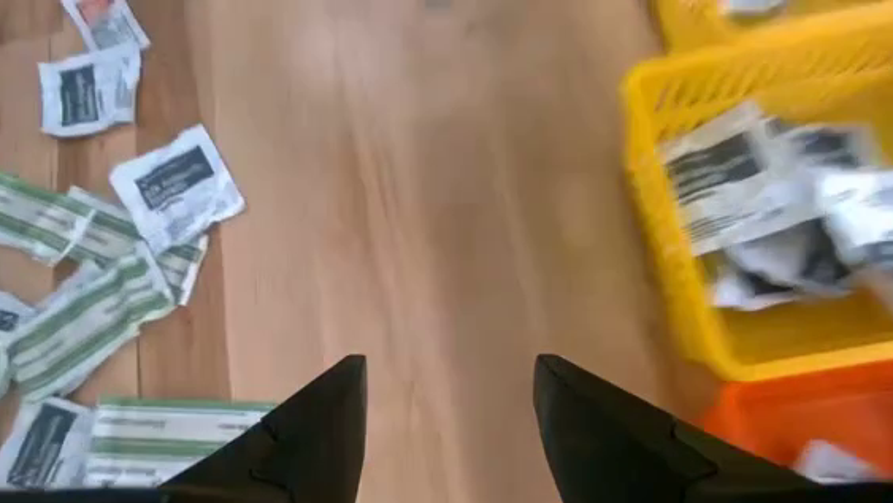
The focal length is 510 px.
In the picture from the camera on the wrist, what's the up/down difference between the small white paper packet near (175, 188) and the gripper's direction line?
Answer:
up: 1.1 cm
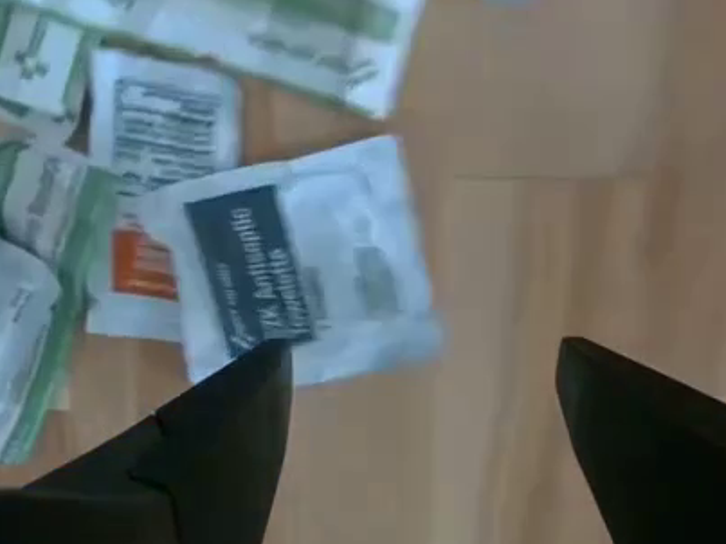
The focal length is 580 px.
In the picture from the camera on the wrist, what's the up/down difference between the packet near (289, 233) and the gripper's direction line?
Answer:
up: 1.7 cm
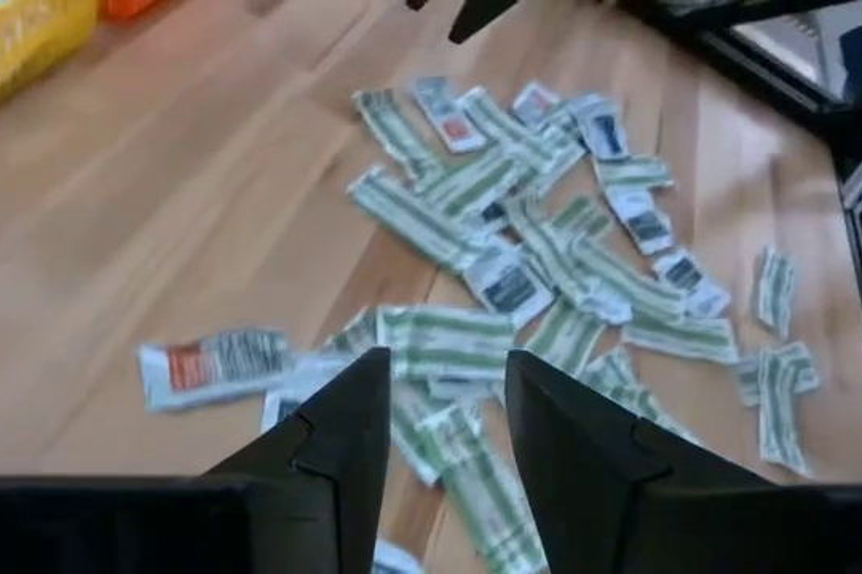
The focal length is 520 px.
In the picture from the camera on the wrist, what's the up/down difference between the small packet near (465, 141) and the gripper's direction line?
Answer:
up: 3.1 cm
